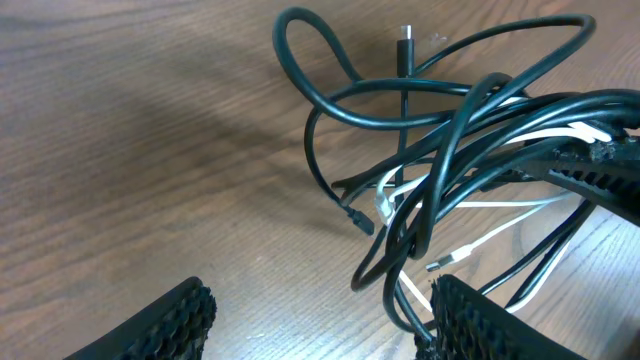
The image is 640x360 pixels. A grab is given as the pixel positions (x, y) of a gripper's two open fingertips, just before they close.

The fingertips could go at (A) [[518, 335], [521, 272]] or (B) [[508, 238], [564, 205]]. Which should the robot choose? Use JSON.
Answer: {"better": "B", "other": "finger_hits_object"}

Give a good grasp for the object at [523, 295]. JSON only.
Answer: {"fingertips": [[502, 295], [540, 284]]}

